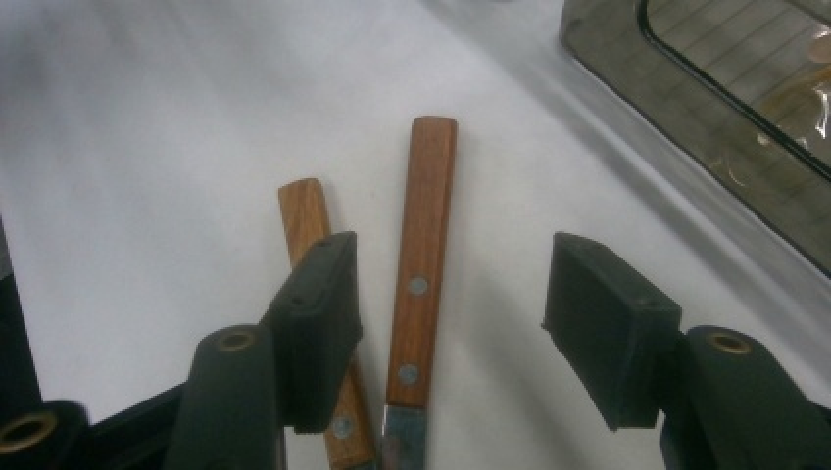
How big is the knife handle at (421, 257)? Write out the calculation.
True size ≈ 9.6 cm
Opposite edges: (407, 406), (435, 118)
Size in pixels = √((435 - 407)² + (406 - 118)²) = 289 px
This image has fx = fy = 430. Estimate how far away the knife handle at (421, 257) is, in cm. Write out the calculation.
Distance from the camera = focal length × true size / size in pixels = 430 × 9.6 / 289 = 14.3 cm
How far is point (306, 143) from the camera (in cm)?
17.5
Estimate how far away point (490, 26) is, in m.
0.180
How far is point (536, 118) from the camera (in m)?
0.162
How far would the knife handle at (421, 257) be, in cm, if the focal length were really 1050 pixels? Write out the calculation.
Distance from the camera = focal length × true size / size in pixels = 1050 × 9.6 / 289 = 34.9 cm
